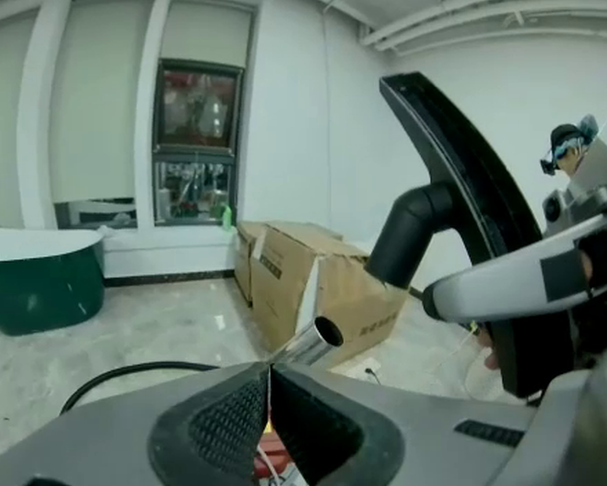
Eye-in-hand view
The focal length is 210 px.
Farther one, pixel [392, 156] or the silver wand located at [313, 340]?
pixel [392, 156]
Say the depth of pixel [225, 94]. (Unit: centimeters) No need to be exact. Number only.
157
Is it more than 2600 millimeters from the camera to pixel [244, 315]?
Nope
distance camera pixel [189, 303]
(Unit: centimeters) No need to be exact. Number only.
131
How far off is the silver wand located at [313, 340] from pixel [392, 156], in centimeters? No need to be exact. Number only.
243
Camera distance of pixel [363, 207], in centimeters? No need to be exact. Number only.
226
